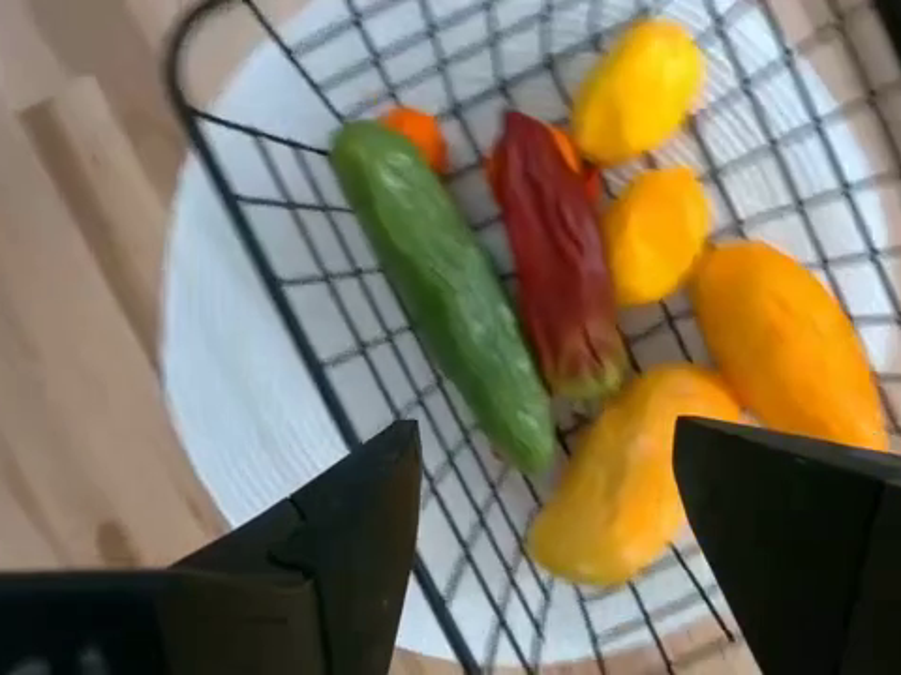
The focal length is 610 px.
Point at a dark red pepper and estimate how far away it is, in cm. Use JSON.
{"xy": [552, 254], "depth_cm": 25.2}
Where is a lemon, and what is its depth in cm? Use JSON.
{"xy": [637, 85], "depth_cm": 25.8}
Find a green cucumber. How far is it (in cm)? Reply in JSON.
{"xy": [443, 291], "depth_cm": 24.9}
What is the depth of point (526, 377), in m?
0.26
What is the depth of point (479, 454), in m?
0.32
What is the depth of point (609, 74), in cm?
26.0
